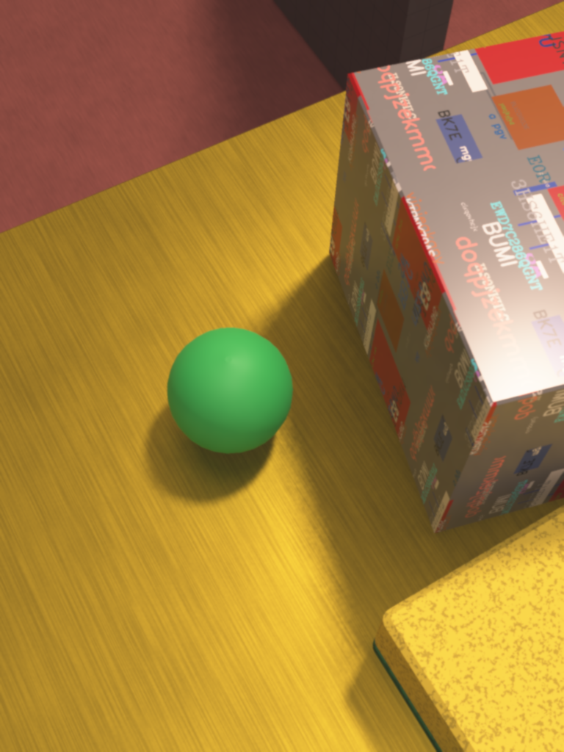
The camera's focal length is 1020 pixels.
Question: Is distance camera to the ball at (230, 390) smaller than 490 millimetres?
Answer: Yes.

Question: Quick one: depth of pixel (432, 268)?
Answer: 263 millimetres.

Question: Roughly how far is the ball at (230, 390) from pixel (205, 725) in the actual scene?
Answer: 97 millimetres.

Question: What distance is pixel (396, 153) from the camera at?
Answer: 280 millimetres.

